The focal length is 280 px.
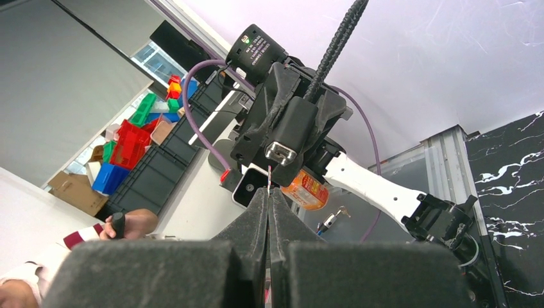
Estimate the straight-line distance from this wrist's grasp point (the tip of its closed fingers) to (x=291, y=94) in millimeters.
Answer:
72

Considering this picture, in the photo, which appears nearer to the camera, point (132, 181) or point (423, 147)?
point (423, 147)

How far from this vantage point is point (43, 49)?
7.685ft

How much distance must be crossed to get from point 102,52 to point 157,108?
2.618 feet

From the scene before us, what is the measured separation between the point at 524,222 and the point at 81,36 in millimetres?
3337

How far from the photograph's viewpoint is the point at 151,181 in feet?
6.916

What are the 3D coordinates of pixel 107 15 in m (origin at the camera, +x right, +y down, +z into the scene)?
(-1.727, -1.476, 2.878)

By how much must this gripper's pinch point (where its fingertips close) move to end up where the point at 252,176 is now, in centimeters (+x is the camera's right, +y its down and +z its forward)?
(-1.9, 0.1, 14.4)

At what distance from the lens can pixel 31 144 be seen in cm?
200.7

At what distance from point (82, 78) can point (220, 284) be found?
3022mm

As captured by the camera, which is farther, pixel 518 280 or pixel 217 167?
pixel 217 167

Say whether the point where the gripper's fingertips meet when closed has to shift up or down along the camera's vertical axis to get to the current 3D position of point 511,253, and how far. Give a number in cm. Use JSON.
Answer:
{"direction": "down", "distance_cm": 13.4}

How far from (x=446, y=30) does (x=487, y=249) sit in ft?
1.331

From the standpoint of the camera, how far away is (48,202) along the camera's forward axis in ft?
5.649

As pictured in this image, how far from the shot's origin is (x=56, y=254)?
0.902 meters

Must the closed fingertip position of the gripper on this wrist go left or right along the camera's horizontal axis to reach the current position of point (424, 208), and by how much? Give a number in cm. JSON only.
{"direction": "right", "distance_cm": 24.4}

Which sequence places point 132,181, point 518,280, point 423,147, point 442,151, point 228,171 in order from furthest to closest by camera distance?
point 132,181
point 423,147
point 442,151
point 518,280
point 228,171

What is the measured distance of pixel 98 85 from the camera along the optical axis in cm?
251.1

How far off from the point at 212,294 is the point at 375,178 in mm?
524

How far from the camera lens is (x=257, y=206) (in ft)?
0.364

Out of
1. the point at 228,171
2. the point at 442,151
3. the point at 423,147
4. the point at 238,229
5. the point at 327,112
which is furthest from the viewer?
the point at 423,147

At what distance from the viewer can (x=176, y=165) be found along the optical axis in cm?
228.9

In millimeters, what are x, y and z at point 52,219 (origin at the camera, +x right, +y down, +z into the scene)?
(-1359, 384, 1697)

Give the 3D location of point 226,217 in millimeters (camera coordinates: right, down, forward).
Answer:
(-408, 538, 2483)

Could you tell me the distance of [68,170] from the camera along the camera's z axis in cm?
206.2

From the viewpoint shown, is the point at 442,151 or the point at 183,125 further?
the point at 183,125

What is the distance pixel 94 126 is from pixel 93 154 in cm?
32.9
